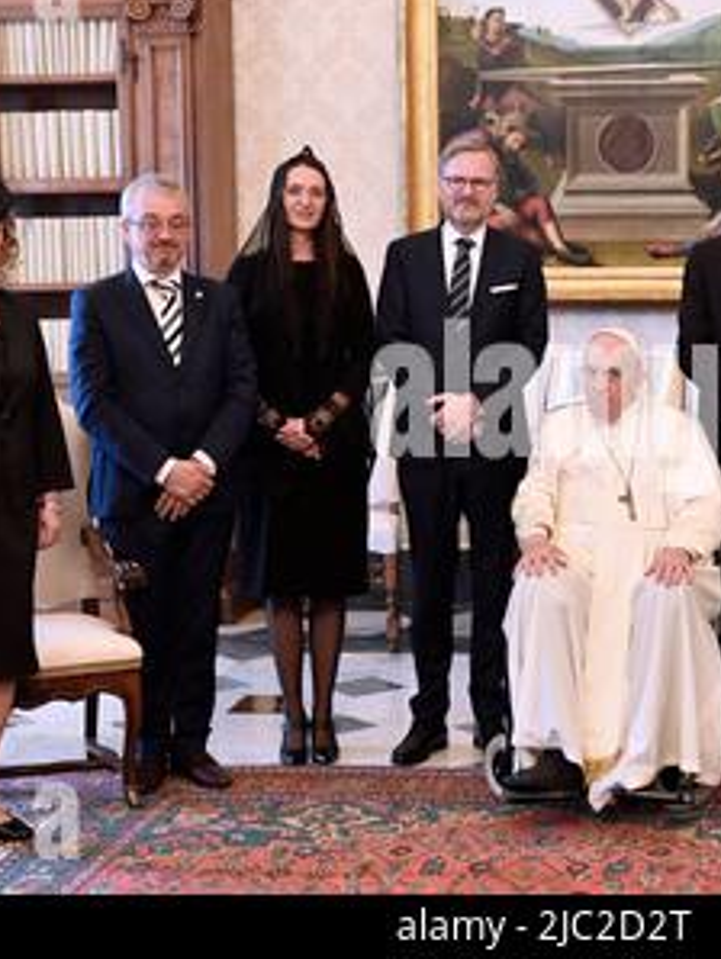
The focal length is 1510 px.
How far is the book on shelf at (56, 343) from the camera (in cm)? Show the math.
Endpoints: (56, 318), (56, 376)
True span ≈ 25.6 cm
Span in pixels = 376 - 318 = 58 px
Distance = focal length · true span / span in pixels = 1510 · 25.6 / 58 = 666.5 cm
